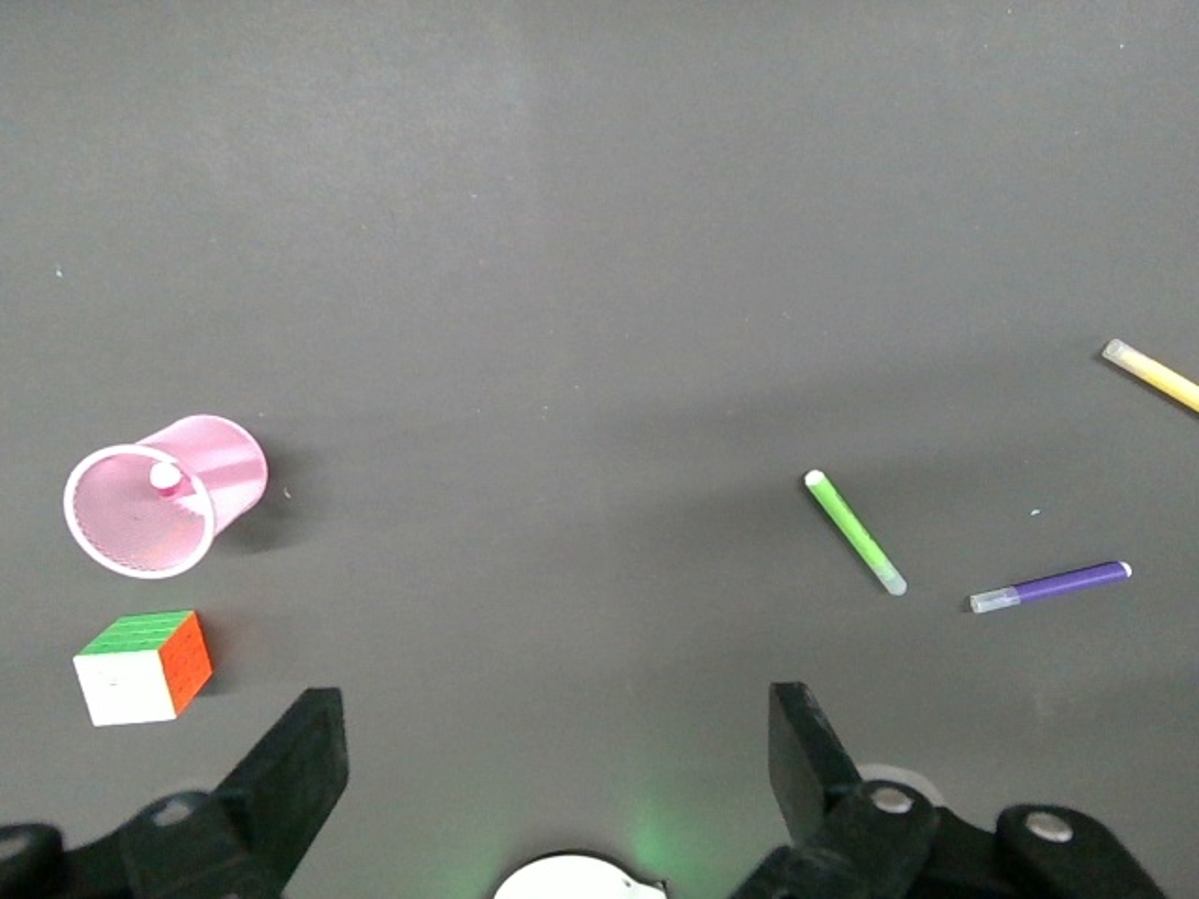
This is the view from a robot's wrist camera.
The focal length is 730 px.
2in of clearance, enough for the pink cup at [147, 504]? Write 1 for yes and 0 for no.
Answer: 0
